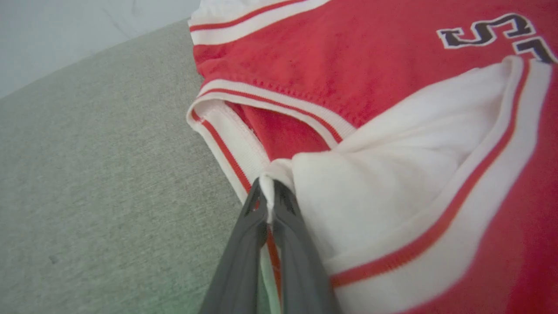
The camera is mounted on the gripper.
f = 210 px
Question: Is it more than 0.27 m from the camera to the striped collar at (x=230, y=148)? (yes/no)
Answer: No

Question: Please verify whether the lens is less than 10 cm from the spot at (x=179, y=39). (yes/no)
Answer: No

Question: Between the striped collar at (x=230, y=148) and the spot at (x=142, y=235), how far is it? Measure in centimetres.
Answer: 5.8 cm

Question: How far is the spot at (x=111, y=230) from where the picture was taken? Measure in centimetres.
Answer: 10.2 cm

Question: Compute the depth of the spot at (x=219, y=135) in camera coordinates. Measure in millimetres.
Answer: 116 mm

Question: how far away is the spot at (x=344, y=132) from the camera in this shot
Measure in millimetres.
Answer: 108 mm

